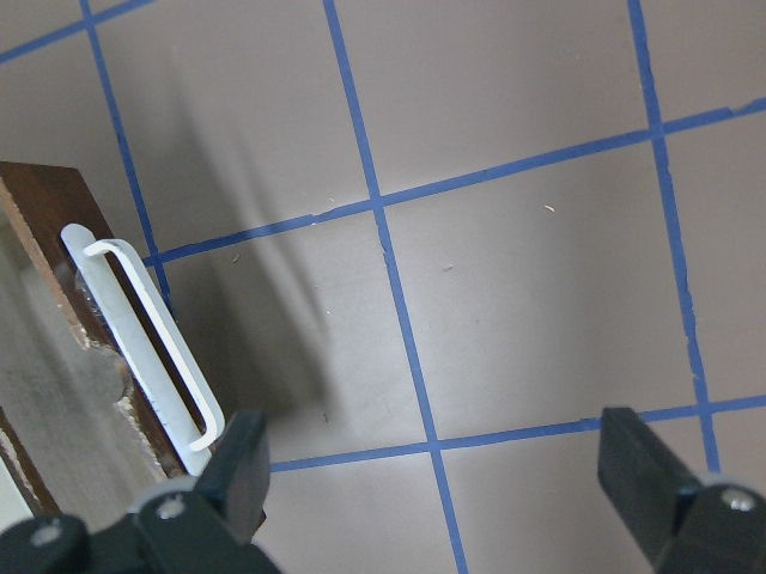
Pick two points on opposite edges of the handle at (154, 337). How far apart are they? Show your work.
Actual size ~ 3.9 cm
Opposite edges: (124, 354), (175, 326)
Size in pixels = sqrt((175 - 124)**2 + (354 - 326)**2) = 58 px
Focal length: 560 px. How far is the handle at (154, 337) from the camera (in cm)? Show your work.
Distance = focal length * actual size / size in pixels = 560 * 3.9 / 58 = 37.7 cm
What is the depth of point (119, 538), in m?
0.10
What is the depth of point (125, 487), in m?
0.44
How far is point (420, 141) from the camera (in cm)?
48.3
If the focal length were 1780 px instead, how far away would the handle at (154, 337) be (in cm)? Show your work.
Distance = focal length * actual size / size in pixels = 1780 * 3.9 / 58 = 119.7 cm
